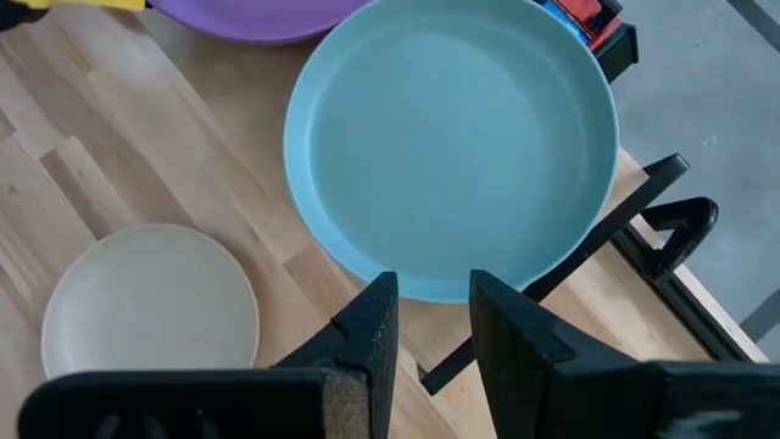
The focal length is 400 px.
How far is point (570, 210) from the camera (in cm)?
22.7
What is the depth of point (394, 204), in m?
0.243
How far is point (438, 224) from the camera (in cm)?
24.0
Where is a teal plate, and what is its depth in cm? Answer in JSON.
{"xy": [451, 134], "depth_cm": 24.9}
